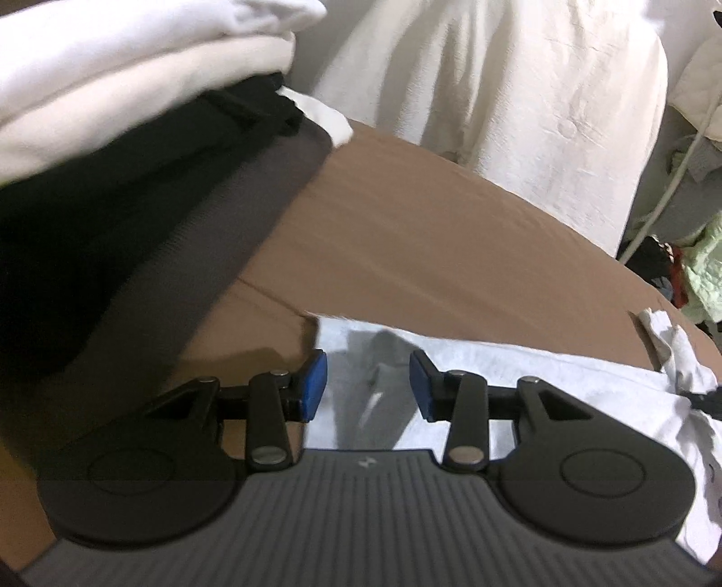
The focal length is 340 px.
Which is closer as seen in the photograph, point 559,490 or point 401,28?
point 559,490

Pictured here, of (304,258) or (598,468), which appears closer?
(598,468)

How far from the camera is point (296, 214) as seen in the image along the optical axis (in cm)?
27.4

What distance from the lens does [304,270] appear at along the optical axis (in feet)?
0.768

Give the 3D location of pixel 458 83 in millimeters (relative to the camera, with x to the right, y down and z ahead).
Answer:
(183, -433, 565)

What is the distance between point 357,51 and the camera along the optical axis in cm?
61.8

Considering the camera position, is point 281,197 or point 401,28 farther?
point 401,28

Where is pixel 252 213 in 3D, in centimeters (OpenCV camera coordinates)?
(-8.2, -6.0, 22.5)

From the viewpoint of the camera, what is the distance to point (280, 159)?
0.264 m

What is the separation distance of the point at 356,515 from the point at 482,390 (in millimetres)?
61

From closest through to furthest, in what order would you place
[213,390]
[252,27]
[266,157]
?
[213,390], [252,27], [266,157]

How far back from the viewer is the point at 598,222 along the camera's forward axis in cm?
61.6

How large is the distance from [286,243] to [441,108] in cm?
55.6

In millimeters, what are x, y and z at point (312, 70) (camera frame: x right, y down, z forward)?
(-141, -591, 726)

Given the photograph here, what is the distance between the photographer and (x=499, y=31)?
47.9 centimetres

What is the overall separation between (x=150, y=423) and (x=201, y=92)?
0.214 metres

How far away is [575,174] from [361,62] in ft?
1.742

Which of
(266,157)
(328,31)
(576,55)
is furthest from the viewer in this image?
(328,31)

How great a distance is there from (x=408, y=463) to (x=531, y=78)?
2.376 ft

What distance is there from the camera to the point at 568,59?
47.6 centimetres

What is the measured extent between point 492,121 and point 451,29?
9.01 inches

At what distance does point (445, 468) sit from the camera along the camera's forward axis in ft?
0.199

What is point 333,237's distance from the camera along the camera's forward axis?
270mm
